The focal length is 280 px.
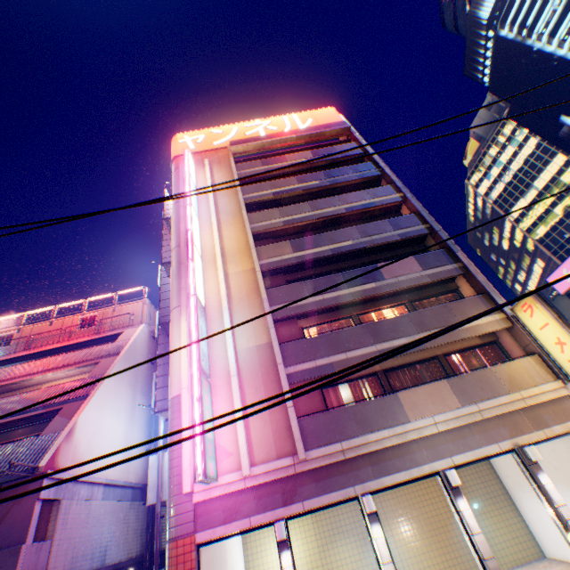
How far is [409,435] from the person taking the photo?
1016 cm

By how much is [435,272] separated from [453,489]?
30.1 feet

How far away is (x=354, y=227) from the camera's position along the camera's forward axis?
16.8m

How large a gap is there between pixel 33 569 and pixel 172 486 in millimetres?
4155

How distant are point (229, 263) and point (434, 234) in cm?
1172

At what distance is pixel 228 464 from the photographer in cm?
1006

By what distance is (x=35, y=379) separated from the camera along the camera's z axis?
16.7 meters

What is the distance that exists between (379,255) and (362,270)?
3074mm

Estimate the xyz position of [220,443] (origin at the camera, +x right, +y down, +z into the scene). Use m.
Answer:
(-2.38, 5.82, 10.49)

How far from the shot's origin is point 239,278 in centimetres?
1527

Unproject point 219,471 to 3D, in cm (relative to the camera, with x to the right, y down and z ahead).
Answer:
(-229, 652, 995)

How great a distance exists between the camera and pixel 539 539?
13.6 meters

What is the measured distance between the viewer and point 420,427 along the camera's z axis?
10273mm

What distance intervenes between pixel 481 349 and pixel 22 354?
27740mm

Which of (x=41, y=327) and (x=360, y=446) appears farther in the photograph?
(x=41, y=327)

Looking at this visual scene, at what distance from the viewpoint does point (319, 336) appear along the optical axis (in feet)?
41.6

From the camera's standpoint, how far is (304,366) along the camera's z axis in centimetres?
1188

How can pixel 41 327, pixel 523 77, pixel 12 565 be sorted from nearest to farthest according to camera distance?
pixel 12 565, pixel 41 327, pixel 523 77

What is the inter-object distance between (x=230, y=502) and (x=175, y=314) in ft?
27.1

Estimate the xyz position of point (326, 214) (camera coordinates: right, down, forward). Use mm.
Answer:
(2577, -4406, 17734)

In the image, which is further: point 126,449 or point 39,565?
point 39,565

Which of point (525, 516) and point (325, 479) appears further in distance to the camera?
point (525, 516)

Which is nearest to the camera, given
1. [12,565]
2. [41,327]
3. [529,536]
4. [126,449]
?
[126,449]
